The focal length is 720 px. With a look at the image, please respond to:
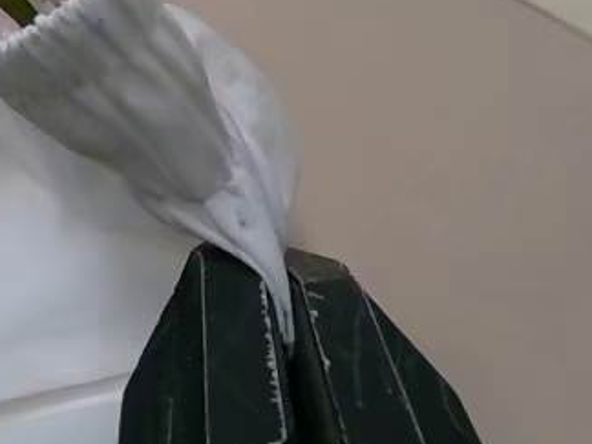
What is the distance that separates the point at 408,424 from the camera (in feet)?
0.206

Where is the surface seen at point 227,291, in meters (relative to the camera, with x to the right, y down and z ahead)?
(-0.007, 0.007, 0.071)

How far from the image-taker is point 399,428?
0.204ft

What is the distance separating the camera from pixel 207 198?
3.12 inches

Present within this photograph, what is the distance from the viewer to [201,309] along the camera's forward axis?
0.227 feet

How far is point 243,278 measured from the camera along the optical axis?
7.3 cm

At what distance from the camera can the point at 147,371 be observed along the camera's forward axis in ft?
0.215

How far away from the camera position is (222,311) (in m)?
0.069

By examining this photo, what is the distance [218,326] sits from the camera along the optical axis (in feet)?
0.222

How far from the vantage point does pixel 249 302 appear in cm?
7.1
